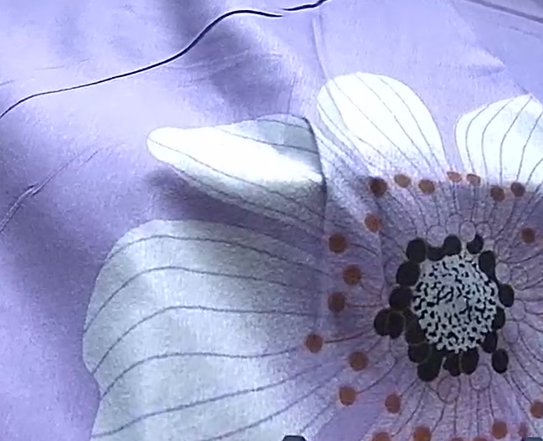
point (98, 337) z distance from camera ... 13.3 cm.
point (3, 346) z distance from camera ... 14.2 cm.
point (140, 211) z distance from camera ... 15.4 cm.
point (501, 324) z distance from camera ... 15.6 cm.
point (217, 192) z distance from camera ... 16.3 cm.
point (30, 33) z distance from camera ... 26.5 cm.
